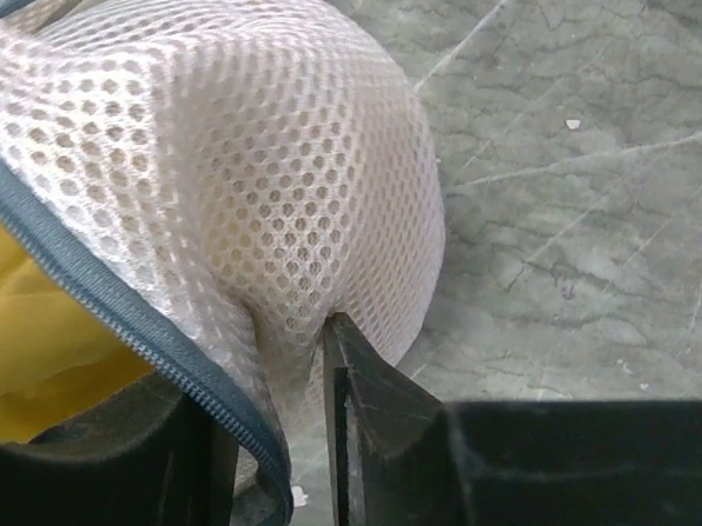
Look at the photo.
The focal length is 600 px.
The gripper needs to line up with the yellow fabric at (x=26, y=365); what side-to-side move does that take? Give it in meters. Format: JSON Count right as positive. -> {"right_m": -0.048}
